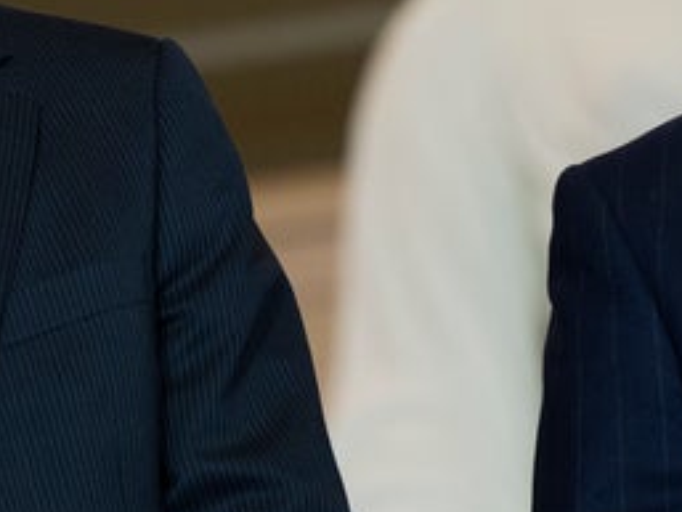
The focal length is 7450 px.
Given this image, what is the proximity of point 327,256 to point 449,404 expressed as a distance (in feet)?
1.40

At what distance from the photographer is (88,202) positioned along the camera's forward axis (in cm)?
551

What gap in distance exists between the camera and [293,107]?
34.6ft

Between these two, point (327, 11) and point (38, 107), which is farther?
point (327, 11)

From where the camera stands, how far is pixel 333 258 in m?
10.3

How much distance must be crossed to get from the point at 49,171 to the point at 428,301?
4523mm

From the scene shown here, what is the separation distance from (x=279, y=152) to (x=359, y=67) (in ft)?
0.73

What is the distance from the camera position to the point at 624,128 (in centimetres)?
978

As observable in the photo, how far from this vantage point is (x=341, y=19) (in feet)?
35.0

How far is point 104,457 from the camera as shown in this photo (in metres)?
5.37

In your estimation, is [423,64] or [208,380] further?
[423,64]

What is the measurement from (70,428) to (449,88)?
191 inches

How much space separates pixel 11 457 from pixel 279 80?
530 cm

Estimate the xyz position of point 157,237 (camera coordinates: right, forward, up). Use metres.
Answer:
(-0.14, 5.51, 0.01)

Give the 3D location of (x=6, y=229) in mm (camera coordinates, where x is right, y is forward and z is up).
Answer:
(-245, 5455, 19)

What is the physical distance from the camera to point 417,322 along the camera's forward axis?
397 inches

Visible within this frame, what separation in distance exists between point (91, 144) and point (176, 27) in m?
5.14

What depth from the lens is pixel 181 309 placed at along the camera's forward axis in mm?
5476

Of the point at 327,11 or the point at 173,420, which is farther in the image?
the point at 327,11

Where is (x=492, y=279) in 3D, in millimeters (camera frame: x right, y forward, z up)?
(203, 10019, -32)

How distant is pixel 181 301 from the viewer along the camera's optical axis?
18.0ft
